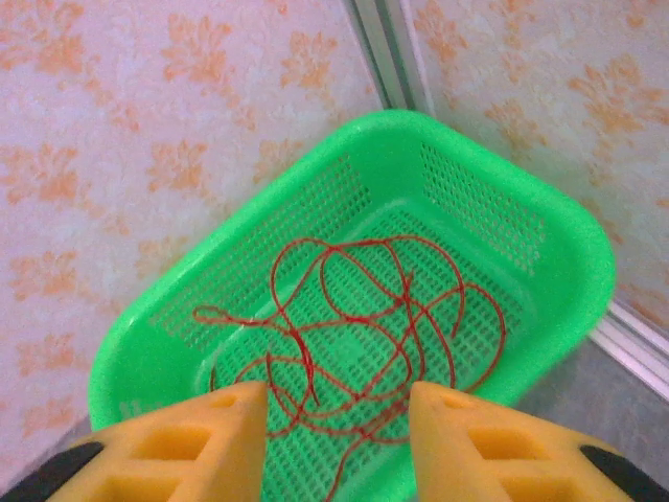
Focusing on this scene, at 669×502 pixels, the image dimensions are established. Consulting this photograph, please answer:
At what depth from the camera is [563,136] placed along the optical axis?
0.906 ft

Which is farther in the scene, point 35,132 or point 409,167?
point 409,167

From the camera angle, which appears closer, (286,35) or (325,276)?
(286,35)

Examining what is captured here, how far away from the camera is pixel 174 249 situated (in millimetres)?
390

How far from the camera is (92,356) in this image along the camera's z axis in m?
0.413

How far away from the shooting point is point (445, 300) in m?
0.362

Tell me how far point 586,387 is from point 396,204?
23.6cm

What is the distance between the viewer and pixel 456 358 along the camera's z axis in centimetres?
33.7

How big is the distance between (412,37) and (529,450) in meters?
0.344

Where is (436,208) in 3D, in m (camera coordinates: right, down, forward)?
(0.096, -0.038, 0.402)

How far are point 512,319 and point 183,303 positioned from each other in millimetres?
294

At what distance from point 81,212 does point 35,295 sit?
0.088m

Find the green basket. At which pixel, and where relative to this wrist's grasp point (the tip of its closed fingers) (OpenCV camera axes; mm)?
(564, 231), offset (145, -45, 168)

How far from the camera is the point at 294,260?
16.79 inches

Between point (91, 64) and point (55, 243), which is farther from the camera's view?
point (55, 243)

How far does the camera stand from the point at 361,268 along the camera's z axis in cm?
40.0

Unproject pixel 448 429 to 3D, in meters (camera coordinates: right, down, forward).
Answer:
(0.019, 0.031, 0.069)

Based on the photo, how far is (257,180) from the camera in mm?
394
